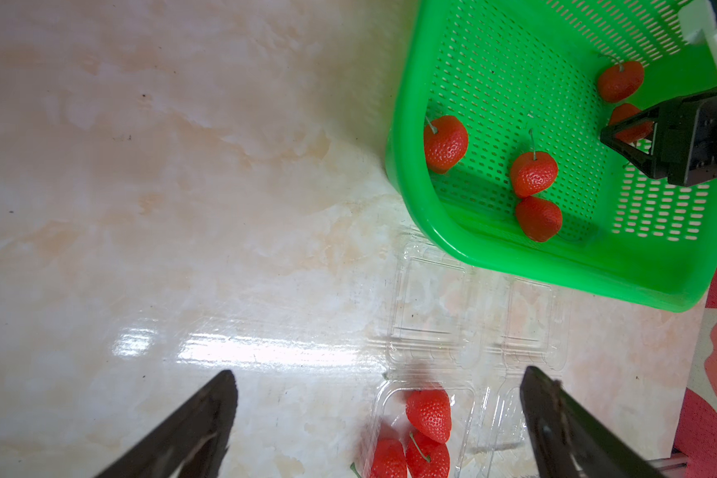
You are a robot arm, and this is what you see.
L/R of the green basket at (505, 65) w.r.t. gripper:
right
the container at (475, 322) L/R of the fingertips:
right
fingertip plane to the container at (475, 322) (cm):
15
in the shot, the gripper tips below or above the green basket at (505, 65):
below
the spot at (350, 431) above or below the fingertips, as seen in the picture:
below
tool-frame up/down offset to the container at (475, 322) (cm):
down by 13
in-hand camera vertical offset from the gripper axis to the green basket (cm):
up by 9
